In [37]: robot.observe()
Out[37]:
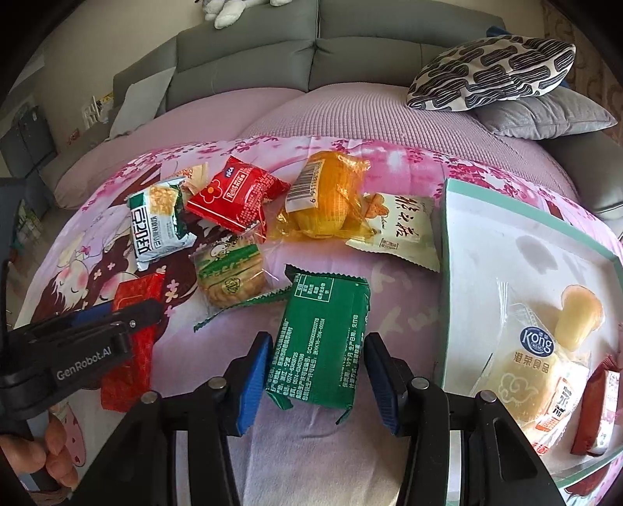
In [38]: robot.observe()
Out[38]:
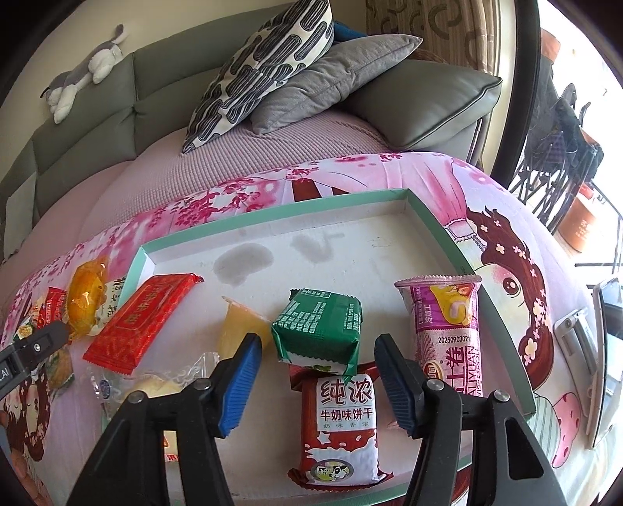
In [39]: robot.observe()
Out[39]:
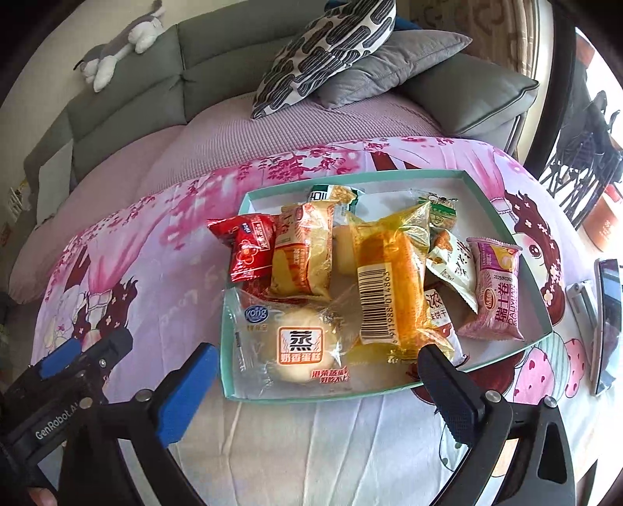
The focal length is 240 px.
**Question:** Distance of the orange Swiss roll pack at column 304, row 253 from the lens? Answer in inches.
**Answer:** 7.1

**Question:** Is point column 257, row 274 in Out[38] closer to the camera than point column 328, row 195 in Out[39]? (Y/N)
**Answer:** Y

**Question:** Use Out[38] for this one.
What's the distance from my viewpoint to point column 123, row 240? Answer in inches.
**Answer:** 10.3

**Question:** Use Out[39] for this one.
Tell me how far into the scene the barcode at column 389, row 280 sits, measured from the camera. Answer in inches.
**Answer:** 5.2

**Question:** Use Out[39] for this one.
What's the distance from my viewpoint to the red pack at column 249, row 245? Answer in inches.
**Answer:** 7.7

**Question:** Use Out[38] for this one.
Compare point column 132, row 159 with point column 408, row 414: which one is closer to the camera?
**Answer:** point column 408, row 414

